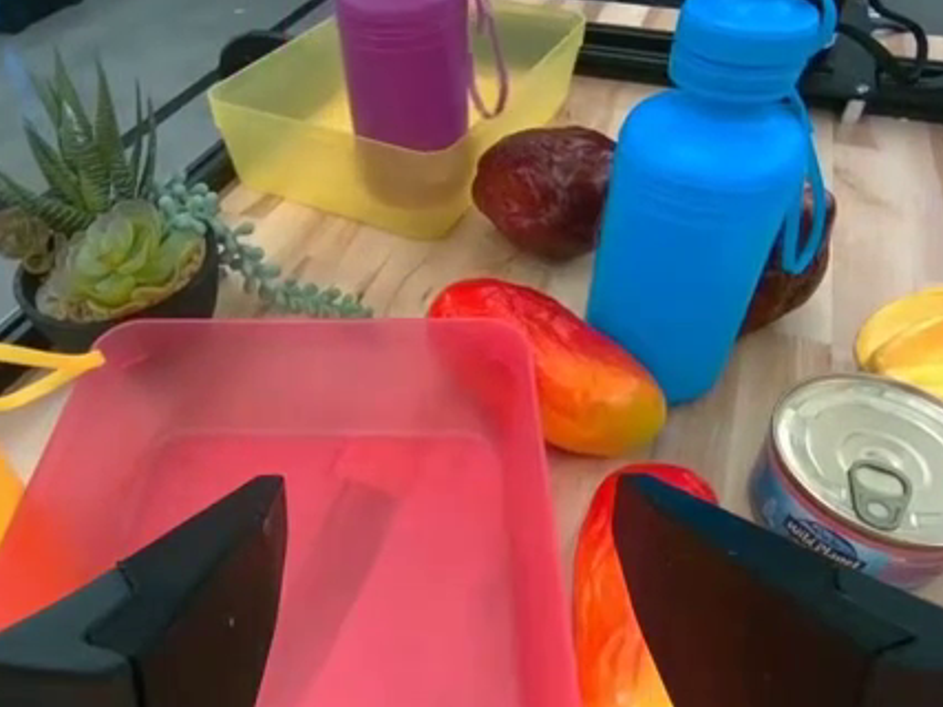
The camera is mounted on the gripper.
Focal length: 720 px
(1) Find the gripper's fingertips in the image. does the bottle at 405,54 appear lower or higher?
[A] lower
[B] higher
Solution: [B]
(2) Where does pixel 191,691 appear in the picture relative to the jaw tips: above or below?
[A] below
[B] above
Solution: [A]
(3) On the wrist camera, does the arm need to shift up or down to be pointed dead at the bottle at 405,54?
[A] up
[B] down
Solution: [A]
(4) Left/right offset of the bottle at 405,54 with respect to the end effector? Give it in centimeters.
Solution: left 0.7 cm
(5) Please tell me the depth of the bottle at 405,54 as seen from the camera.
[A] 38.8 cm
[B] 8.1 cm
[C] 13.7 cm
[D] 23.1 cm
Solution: [A]
